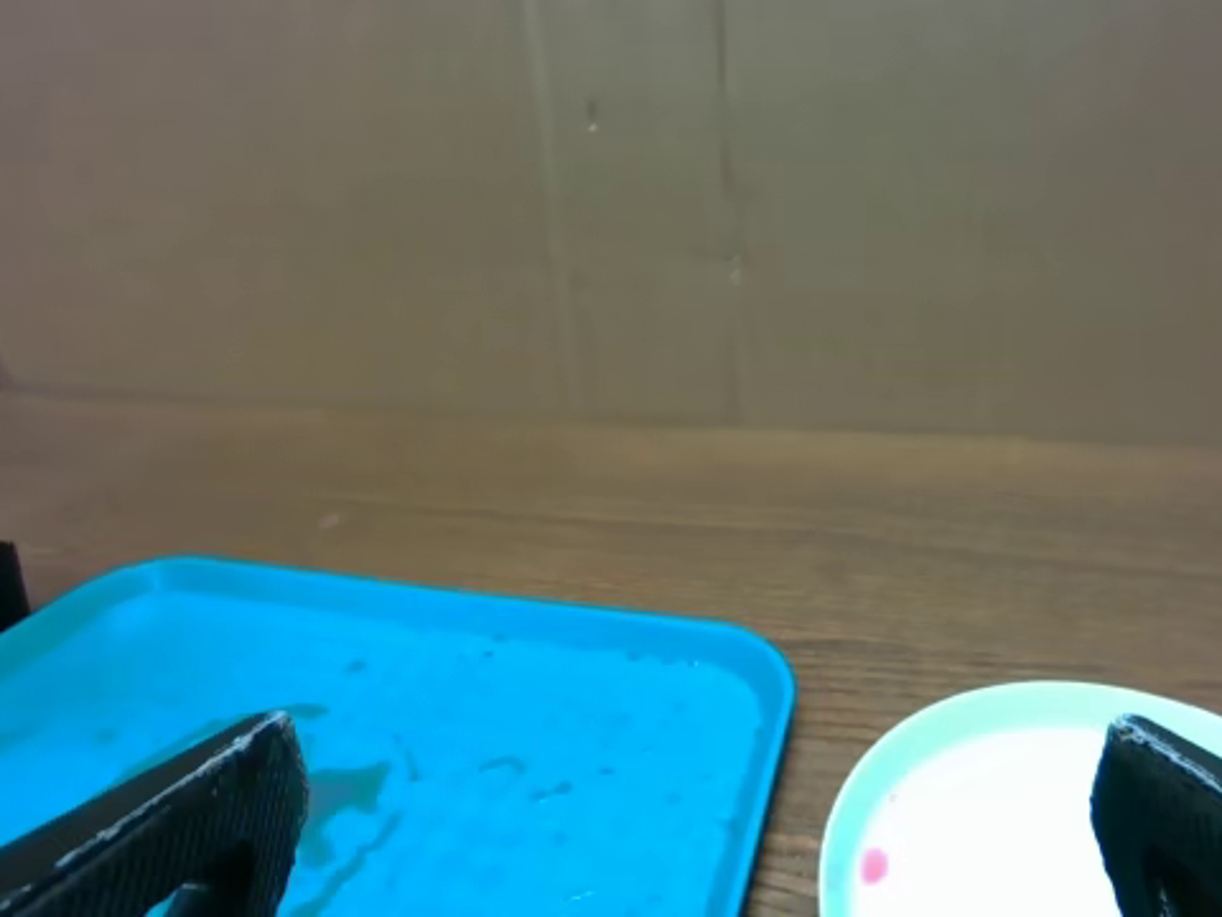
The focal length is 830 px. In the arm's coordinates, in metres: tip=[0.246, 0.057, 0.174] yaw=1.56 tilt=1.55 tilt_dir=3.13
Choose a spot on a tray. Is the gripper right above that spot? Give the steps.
Tray: pixel (398, 689)
Spot straight below the gripper: below the picture
Offset right in the picture ≈ -0.157 m
Offset up in the picture ≈ 0.235 m
Picture right, in the arm's axes = (cos(yaw), sin(yaw)) = (cos(1.56), sin(1.56)) = (0.011, 1.000)
Picture up, in the arm's axes = (-sin(yaw), cos(yaw)) = (-1.000, 0.011)
Move = offset right × picture right + offset up × picture up = -0.157 × (0.011, 1.000) + 0.235 × (-1.000, 0.011) = (-0.237, -0.154) m
Target = tip + move = (0.246, 0.057) + (-0.237, -0.154) = (0.009, -0.097) m
Length of the move = √((-0.237)² + (-0.154)²) = 0.283 m
Lined up (within 0.02 m)? 0.283 ≥ 0.02, so no
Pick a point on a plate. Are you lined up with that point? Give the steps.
Plate: pixel (1009, 816)
Spot straight below the gripper: below the picture
Offset right in the picture ≈ 0.101 m
Offset up in the picture ≈ 0.144 m
Picture right, in the arm's axes = (cos(yaw), sin(yaw)) = (cos(1.56), sin(1.56)) = (0.011, 1.000)
Picture up, in the arm's axes = (-sin(yaw), cos(yaw)) = (-1.000, 0.011)
Move = offset right × picture right + offset up × picture up = 0.101 × (0.011, 1.000) + 0.144 × (-1.000, 0.011) = (-0.143, 0.103) m
Target = tip + move = (0.246, 0.057) + (-0.143, 0.103) = (0.103, 0.160) m
Length of the move = √((-0.143)² + 0.103²) = 0.176 m
Lined up (within 0.02 m)? 0.176 ≥ 0.02, so no
